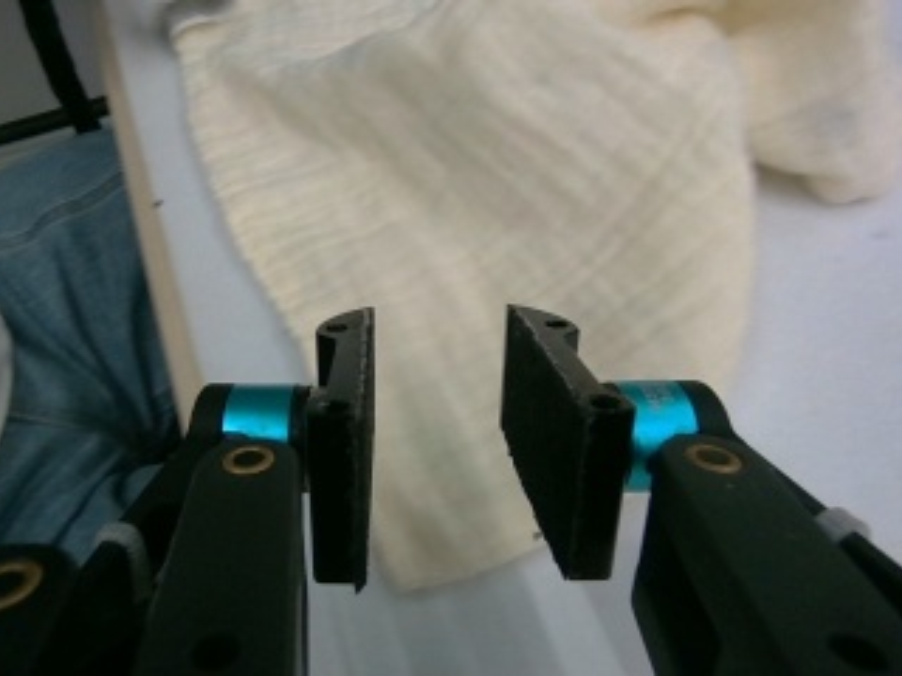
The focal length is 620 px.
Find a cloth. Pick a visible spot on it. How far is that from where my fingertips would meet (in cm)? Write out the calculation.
Where the fingertips would meet: at (425, 373), depth ≈ 11.2 cm
Cloth: at (562, 187), depth ≈ 19.1 cm
Forward = object depth - fingertip depth = 19.1 - 11.2 = 7.9 cm
Right of the fingertips ≈ 4.9 cm
Down from the fingertips ≈ -5.3 cm
Straight-line distance = sqrt(forward^2 + right^2 + down^2) = sqrt(7.9^2 + 4.9^2 + (-5.3)^2) = 10.7 cm
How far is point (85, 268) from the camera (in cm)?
32.5
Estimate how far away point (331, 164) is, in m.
0.218
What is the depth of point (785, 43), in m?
0.191
